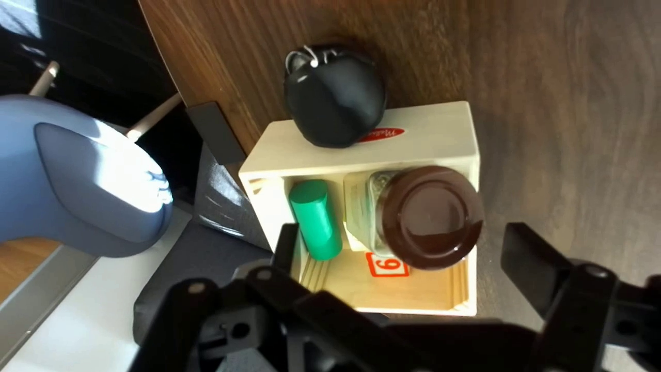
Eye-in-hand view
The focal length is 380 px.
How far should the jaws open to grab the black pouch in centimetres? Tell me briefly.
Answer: 5.4 cm wide.
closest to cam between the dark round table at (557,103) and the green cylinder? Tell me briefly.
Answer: It looks like the dark round table is nearer.
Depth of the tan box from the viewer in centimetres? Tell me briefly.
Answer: It's 21.0 cm away.
